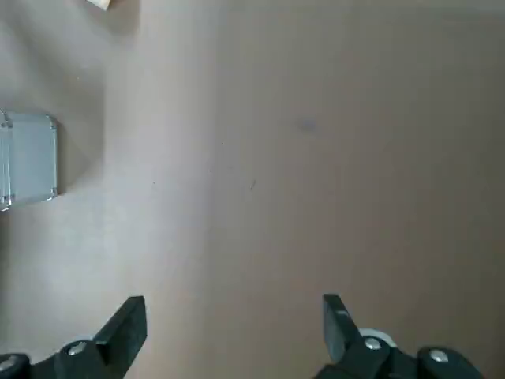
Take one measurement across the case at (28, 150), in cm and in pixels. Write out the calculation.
Real size ≈ 15.3 cm
Edges: (28, 114), (28, 202)
Apparent size = 202 - 114 = 88 px
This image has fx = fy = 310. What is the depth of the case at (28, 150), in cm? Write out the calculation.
Distance = focal length · real size / apparent size = 310 · 15.3 / 88 = 53.9 cm
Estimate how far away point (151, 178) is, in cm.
59.6
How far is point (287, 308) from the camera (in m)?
0.617
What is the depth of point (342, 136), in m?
0.557
